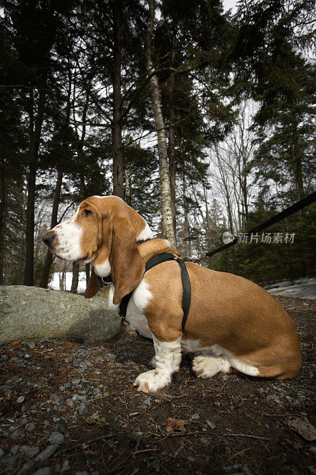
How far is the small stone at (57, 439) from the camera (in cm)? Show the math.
Opposite edges: (48, 438), (64, 438)
Actual size ≈ 2.8 cm
Size in pixels = 64 − 48 = 16 px
Focal length ≈ 270 px
Distance = focal length × actual size / size in pixels = 270 × 2.8 / 16 = 47.2 cm
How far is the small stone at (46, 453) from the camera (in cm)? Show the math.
Opposite edges: (36, 461), (57, 445)
Actual size ≈ 4.4 cm
Size in pixels = √((57 − 36)² + (461 − 445)²) = 26 px
Distance = focal length × actual size / size in pixels = 270 × 4.4 / 26 = 45.7 cm
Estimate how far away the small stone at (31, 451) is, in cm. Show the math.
Opposite edges: (26, 457), (38, 446)
Actual size ≈ 2.5 cm
Size in pixels = √((38 − 26)² + (457 − 446)²) = 16 px
Distance = focal length × actual size / size in pixels = 270 × 2.5 / 16 = 42.2 cm
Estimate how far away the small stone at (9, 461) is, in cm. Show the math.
Opposite edges: (1, 459), (16, 462)
Actual size ≈ 2.4 cm
Size in pixels = √((16 − 1)² + (462 − 459)²) = 15 px
Distance = focal length × actual size / size in pixels = 270 × 2.4 / 15 = 43.2 cm
